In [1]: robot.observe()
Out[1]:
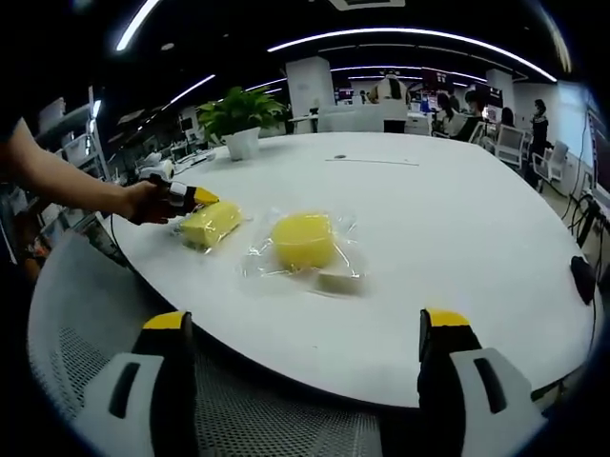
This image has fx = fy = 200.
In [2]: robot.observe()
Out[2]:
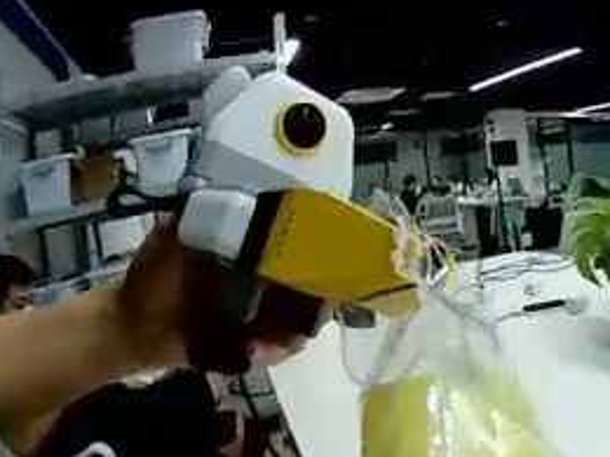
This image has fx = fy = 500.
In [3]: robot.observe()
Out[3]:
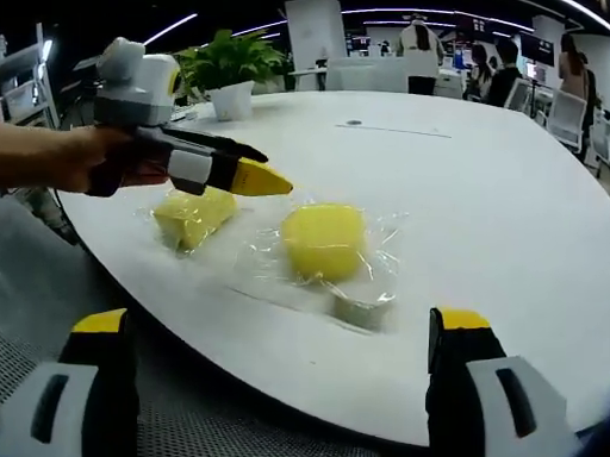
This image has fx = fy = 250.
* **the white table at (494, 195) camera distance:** 11.4 inches
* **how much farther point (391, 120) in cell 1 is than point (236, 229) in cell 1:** 69.7 inches
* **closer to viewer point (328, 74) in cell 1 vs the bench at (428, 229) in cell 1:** the bench at (428, 229) in cell 1
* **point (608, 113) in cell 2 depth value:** 194.9 inches
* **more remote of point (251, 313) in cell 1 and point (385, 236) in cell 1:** point (385, 236) in cell 1
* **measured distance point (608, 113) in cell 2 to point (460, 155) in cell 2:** 76.6 inches
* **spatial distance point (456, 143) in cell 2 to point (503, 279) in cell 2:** 194.1 inches
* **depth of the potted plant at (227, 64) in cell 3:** 24.3 inches
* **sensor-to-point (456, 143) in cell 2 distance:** 237.7 inches
